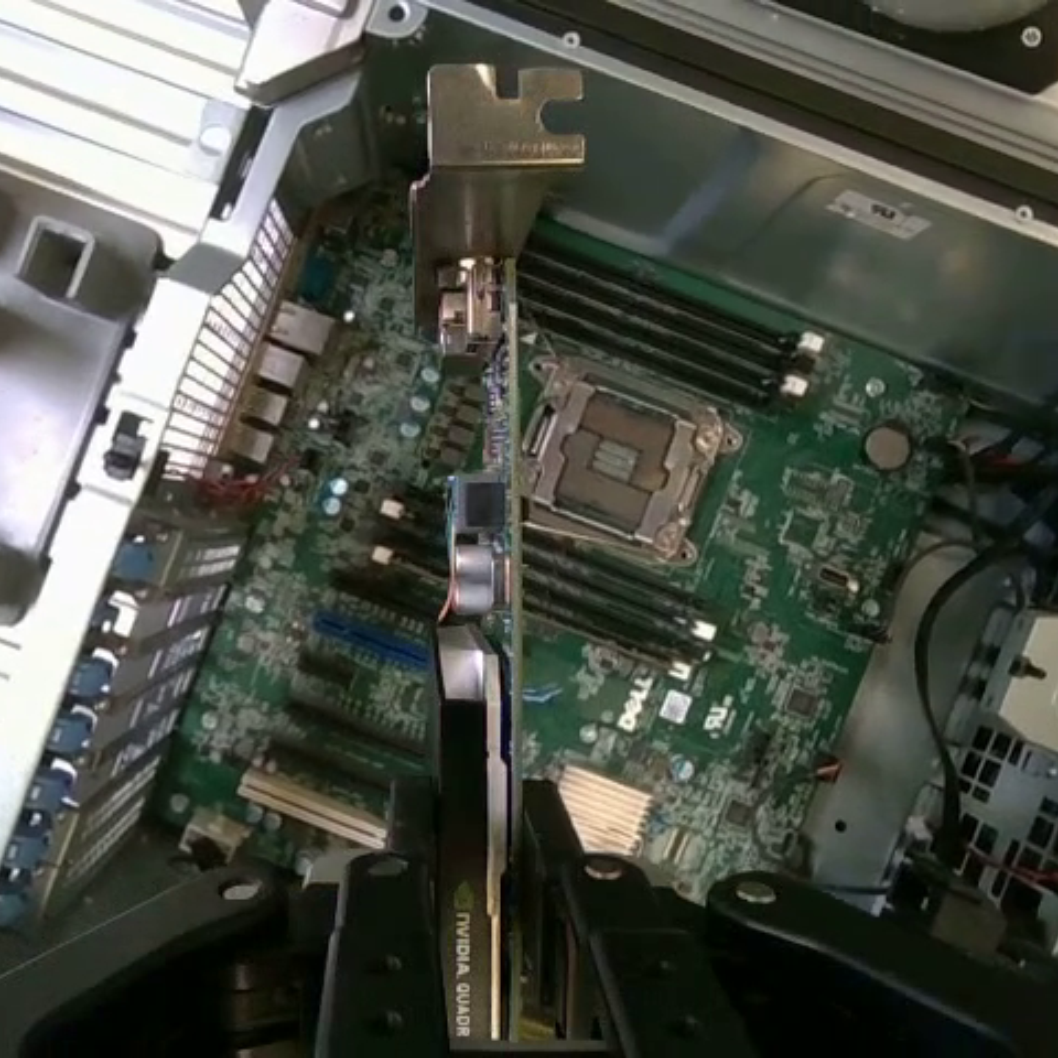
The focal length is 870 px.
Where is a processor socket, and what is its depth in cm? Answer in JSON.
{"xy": [624, 450], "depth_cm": 39.4}
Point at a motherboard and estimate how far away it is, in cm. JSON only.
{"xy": [732, 461], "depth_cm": 39.4}
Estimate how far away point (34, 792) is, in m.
0.277
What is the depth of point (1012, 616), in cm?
39.4
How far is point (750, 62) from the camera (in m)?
0.244
